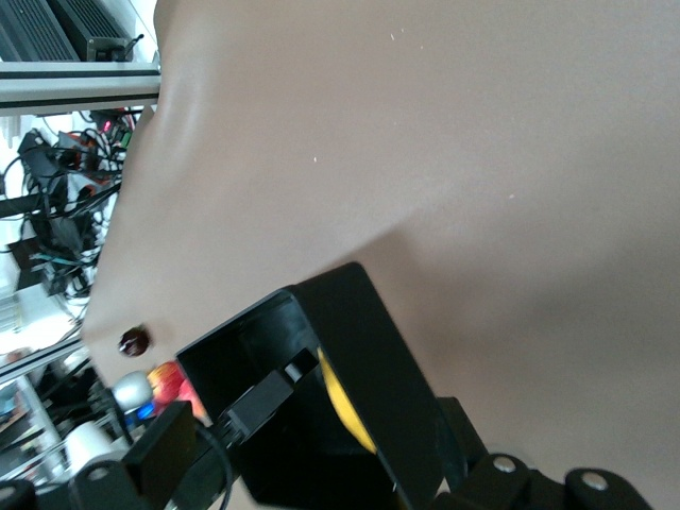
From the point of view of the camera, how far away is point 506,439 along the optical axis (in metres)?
0.380

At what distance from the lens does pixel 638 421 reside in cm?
29.7

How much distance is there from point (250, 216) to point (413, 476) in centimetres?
34.0

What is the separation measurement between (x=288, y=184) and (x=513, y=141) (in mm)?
242

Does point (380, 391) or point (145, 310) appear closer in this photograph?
point (380, 391)

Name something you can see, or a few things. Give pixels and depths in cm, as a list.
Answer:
- tray (361, 320): 39.0 cm

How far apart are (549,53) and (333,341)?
0.867 ft

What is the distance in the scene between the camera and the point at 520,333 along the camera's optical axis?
33.4cm

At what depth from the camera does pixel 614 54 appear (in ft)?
0.770

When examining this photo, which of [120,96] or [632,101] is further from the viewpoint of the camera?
[120,96]

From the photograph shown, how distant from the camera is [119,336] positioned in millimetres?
1072

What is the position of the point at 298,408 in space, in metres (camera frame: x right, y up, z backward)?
(-0.064, -0.219, -0.592)

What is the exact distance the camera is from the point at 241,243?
1.796 feet

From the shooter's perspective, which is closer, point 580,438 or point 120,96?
point 580,438

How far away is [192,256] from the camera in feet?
2.127

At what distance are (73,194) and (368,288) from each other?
27.23 inches

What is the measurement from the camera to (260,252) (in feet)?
1.730

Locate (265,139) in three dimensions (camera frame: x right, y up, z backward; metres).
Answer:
(-0.085, 0.128, -0.450)
